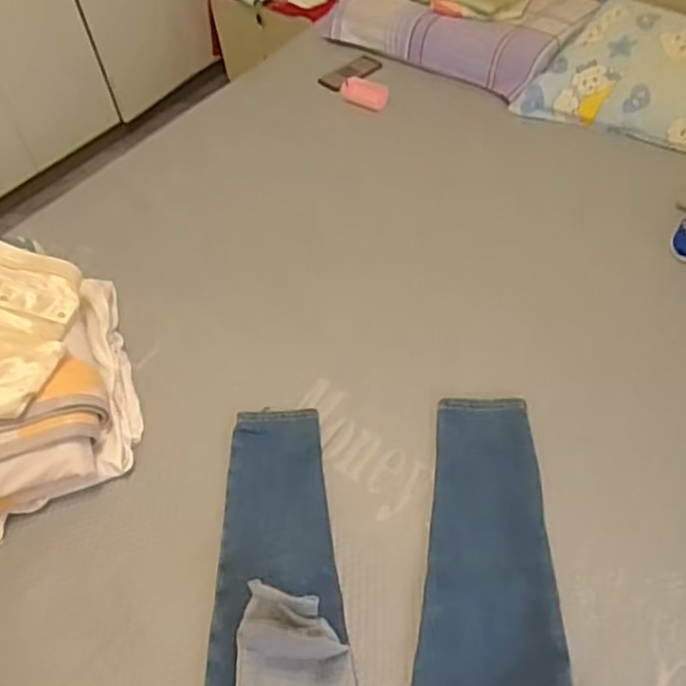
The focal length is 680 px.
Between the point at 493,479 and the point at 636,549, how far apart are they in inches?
7.90

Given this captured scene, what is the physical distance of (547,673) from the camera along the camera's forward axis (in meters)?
0.758

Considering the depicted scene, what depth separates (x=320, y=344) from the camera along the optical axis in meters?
1.197

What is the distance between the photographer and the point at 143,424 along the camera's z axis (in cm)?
106.3

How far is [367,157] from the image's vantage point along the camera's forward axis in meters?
1.467

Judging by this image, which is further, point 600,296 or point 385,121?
point 385,121

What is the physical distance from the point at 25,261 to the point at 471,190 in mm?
832

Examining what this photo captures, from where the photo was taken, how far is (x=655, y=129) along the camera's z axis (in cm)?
138.9

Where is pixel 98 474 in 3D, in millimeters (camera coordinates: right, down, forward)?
(-352, 189, 983)

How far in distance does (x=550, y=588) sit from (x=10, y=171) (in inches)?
82.70

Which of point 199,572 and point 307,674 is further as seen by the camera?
point 199,572

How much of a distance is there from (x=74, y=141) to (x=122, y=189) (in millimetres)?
1086

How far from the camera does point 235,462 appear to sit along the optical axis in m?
1.001

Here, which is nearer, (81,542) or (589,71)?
(81,542)

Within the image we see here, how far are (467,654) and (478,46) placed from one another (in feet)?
4.470

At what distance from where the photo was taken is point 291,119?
157.7 centimetres

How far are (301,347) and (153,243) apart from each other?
0.419 m

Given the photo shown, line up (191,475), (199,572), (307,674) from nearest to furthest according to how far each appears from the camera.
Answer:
(307,674) → (199,572) → (191,475)

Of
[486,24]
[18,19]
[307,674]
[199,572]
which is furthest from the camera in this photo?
[18,19]

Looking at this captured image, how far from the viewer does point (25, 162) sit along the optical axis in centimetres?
224.9

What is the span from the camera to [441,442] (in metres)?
1.002

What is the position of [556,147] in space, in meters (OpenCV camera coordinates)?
(0.429, -0.393, 1.373)

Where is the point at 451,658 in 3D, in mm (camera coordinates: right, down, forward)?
(127, 370, 803)
